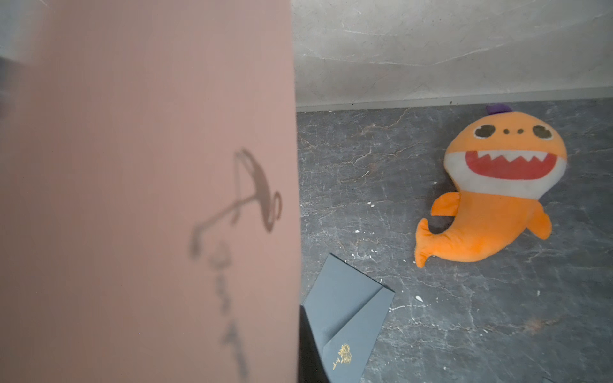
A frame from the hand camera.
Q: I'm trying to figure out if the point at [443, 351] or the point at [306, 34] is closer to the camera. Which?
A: the point at [443, 351]
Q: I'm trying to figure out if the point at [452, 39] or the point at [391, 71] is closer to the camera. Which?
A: the point at [452, 39]
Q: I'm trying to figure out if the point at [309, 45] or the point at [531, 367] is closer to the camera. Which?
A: the point at [531, 367]
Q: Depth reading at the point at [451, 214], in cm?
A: 31.4 centimeters
